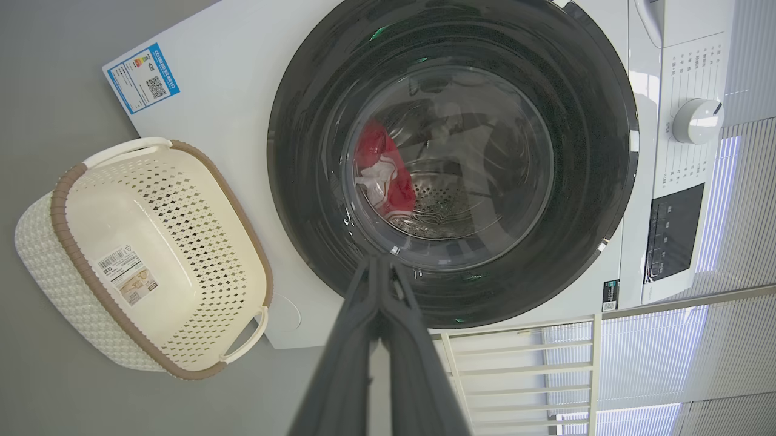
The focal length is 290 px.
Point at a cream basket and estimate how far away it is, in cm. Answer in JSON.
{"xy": [152, 261], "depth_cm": 42.6}
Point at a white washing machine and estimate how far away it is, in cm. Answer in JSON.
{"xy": [230, 79], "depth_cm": 37.2}
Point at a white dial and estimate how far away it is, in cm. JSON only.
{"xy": [697, 122], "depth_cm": 31.6}
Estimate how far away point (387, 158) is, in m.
0.507
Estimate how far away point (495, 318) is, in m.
0.426
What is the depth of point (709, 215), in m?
0.379
